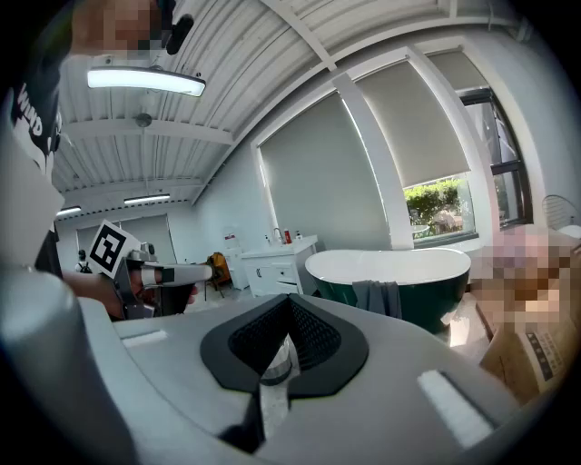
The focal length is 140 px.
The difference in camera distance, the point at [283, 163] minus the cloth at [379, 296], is 4 feet.
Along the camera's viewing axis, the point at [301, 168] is 6 feet out.
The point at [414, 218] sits 4 feet from the camera.
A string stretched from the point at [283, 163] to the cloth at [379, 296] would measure 6 feet.
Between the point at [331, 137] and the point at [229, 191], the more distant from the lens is the point at [229, 191].
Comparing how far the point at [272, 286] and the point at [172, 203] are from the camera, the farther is the point at [172, 203].
